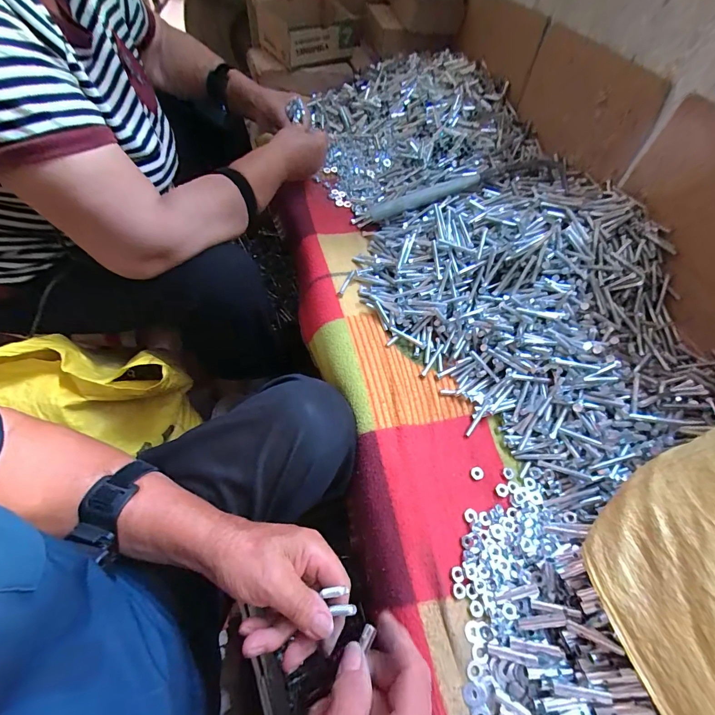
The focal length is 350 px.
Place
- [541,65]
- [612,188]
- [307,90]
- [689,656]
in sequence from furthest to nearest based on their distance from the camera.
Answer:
[307,90], [541,65], [612,188], [689,656]

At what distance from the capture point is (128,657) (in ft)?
0.825

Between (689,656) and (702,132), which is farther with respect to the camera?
(702,132)

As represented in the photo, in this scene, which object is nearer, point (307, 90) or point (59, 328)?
point (59, 328)

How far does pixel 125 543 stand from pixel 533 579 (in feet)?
1.300

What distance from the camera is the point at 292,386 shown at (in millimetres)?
402

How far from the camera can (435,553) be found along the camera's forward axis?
36.5 cm

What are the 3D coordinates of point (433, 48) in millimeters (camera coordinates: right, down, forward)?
(169, -685, 783)

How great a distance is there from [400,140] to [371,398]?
0.510 metres

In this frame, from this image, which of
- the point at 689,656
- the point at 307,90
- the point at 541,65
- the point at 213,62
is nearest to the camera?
the point at 689,656

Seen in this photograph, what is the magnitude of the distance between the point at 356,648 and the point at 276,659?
438 mm

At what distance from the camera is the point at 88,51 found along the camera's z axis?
1.676ft

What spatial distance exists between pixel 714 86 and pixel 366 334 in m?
0.501

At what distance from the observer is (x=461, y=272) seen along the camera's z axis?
19.97 inches

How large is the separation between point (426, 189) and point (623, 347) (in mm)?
375

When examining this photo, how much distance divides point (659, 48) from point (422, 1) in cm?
44.2

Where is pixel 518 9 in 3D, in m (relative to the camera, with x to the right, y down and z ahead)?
(0.280, -0.605, 0.613)

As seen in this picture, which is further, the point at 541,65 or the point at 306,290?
the point at 541,65

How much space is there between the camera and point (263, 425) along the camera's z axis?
1.191 feet

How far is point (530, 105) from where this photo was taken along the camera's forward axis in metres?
0.652

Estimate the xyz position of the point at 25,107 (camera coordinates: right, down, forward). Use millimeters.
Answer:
(-313, -236, 341)

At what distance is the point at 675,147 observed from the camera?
459 mm

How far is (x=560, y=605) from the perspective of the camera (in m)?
0.337
